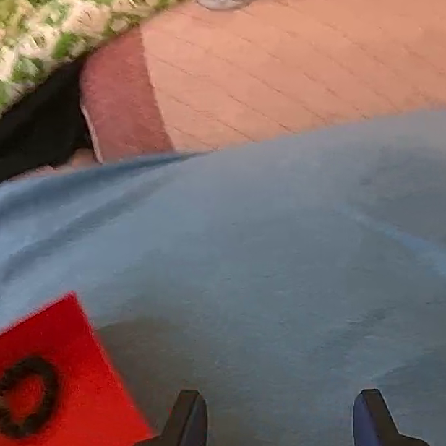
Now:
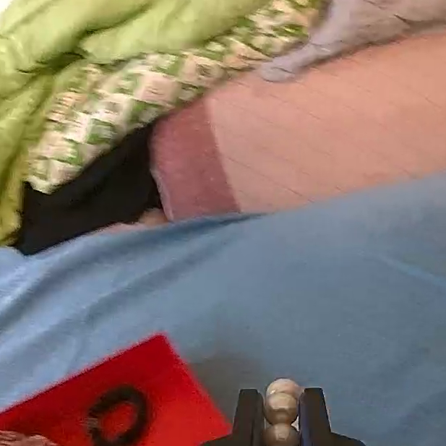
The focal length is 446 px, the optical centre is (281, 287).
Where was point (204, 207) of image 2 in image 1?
[136, 147]
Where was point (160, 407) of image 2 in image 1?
[70, 381]
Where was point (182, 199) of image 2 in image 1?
[112, 138]
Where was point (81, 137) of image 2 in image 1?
[5, 75]
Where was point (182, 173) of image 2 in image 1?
[113, 110]
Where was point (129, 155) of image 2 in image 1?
[57, 92]
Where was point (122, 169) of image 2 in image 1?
[50, 108]
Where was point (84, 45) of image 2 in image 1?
out of view
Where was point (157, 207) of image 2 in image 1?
[87, 148]
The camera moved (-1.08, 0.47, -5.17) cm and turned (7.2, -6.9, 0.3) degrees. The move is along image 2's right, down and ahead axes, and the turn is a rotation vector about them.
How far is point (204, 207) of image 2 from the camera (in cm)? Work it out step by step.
In image 1: (136, 147)
Lens distortion: too large to triangulate
Estimated depth ≈ 59.0 cm
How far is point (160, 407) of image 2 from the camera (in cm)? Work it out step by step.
In image 1: (70, 381)
Lens distortion: too large to triangulate
Estimated depth ≈ 30.2 cm
